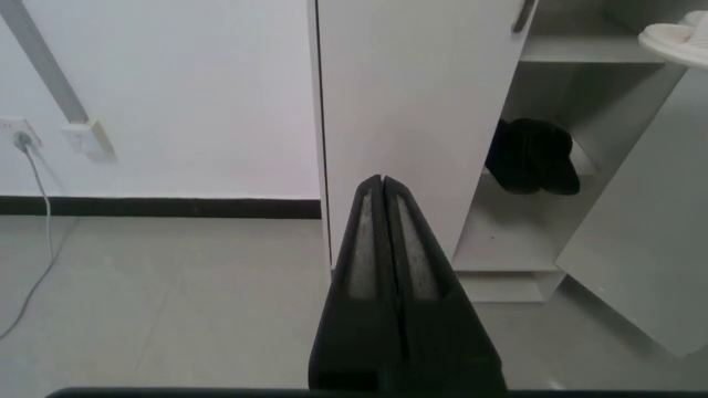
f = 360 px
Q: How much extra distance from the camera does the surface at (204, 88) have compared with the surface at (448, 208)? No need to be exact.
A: 14 cm
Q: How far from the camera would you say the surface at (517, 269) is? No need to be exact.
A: 77 cm
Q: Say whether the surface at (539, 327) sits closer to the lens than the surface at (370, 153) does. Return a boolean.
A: false
